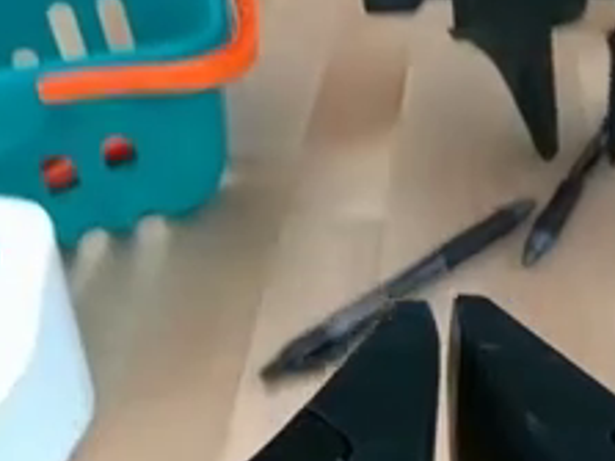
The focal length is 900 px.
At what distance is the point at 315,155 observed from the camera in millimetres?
446

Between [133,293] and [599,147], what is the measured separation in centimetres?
22.2

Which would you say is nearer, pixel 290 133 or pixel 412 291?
pixel 412 291

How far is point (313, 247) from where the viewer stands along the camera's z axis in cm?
39.6

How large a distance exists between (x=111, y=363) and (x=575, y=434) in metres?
0.31

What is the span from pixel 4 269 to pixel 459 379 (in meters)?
0.27

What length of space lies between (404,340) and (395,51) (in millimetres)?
435

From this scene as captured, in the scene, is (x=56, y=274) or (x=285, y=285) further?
(x=285, y=285)

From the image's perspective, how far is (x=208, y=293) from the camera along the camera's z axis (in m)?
0.38

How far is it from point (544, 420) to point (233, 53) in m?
0.30

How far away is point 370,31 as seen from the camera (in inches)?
20.85

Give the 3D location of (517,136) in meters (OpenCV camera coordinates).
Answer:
(0.104, -0.047, 0.435)

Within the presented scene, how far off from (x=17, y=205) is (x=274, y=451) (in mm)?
265

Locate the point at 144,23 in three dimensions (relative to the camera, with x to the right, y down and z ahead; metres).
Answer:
(-0.086, -0.110, 0.474)

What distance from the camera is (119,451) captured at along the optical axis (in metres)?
0.33

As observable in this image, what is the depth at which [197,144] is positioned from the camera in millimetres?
395

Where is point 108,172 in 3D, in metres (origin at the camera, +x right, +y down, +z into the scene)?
(-0.084, -0.025, 0.385)

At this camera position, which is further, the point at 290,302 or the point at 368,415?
the point at 290,302

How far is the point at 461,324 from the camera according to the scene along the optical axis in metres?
0.10

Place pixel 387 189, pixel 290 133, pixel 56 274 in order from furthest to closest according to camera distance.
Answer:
pixel 290 133
pixel 387 189
pixel 56 274

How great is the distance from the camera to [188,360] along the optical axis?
357 mm

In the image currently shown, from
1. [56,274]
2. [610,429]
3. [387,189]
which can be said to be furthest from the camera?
[387,189]

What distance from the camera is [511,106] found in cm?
45.4
